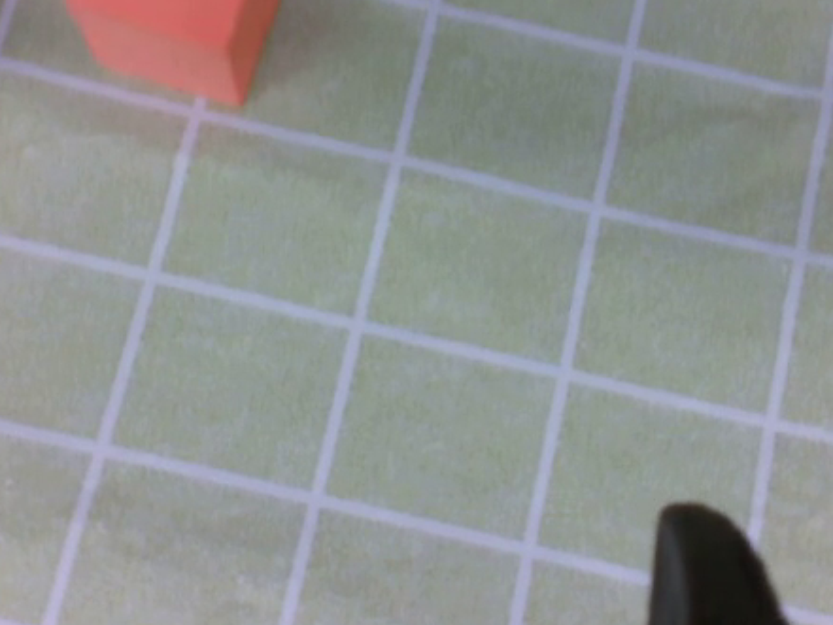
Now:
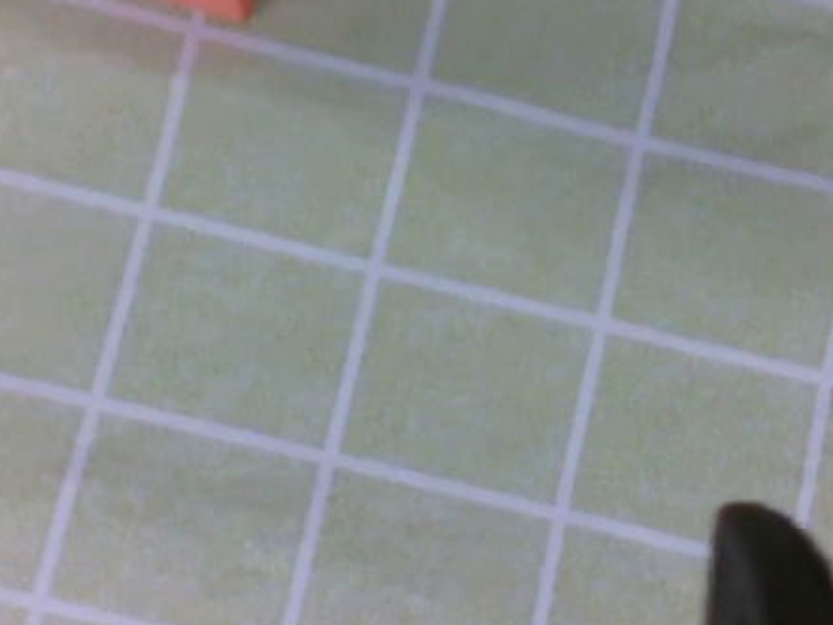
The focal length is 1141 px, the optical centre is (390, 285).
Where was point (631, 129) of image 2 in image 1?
[589, 199]
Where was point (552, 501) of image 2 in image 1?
[521, 537]
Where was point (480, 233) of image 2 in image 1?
[453, 292]
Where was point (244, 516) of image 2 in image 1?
[237, 553]
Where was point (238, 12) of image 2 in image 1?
[235, 98]
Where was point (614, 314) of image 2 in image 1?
[576, 365]
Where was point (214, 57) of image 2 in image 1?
[213, 138]
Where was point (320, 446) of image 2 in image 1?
[307, 488]
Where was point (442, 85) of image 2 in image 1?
[419, 162]
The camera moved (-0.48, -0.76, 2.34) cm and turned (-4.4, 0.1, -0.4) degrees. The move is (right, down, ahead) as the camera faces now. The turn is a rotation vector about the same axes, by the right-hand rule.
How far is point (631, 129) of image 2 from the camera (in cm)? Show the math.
Same point in image 1: (589, 199)
Lens distortion: small
Without the rotation = (589, 199) rotated by (4.4, -0.1, 0.4) degrees = (590, 112)
Shift in x = 590 - 631 = -41 px
Pixels from centre = 590 - 390 = 200 px
Depth = (focal length × move right - pixels from centre × move ahead) / shift = (1141 × (-0.48) - 200 × 2.34) / (-41) = (-547.68 - 468) / (-41) = -1015.68 / (-41) = 24.8 cm
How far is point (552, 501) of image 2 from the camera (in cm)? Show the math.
Same point in image 1: (521, 537)
Lens distortion: small
Without the rotation = (521, 537) rotated by (4.4, -0.1, 0.4) degrees = (516, 447)
Shift in y = 447 - 501 = -54 px
Pixels from centre = 447 - 285 = 162 px
Depth = (focal length × move down - pixels from centre × move ahead) / shift = (1141 × (-0.76) - 162 × 2.34) / (-54) = (-867.16 - 379.08) / (-54) = -1246.24 / (-54) = 23.1 cm
